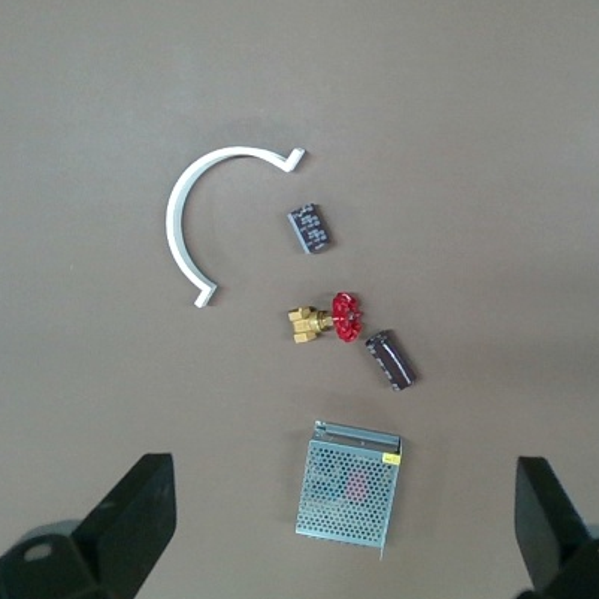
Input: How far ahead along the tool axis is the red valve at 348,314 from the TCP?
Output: 42.9 cm
